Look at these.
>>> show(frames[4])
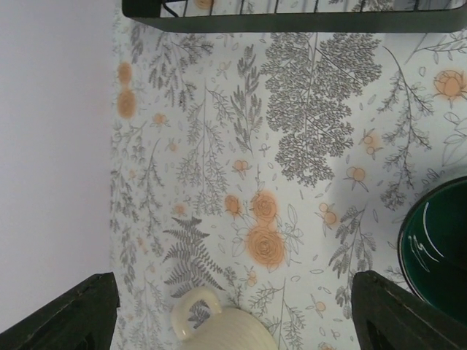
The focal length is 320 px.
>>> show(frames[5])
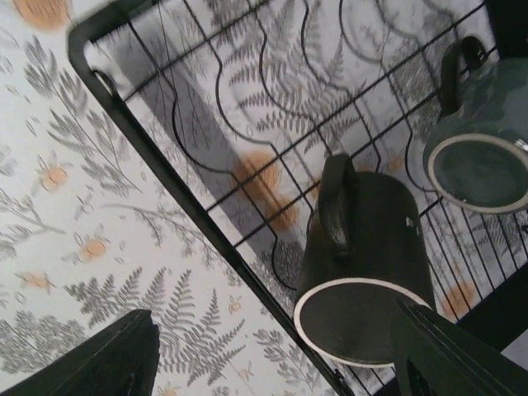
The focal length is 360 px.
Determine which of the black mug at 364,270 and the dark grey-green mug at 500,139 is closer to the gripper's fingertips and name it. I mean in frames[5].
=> black mug
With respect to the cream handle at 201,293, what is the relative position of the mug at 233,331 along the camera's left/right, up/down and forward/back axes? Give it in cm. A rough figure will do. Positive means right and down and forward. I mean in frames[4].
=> (3, 3, -2)
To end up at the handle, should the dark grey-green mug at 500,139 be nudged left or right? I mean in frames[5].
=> left
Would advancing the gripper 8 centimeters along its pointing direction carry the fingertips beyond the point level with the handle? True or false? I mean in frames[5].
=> false
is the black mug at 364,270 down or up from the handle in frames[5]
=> down
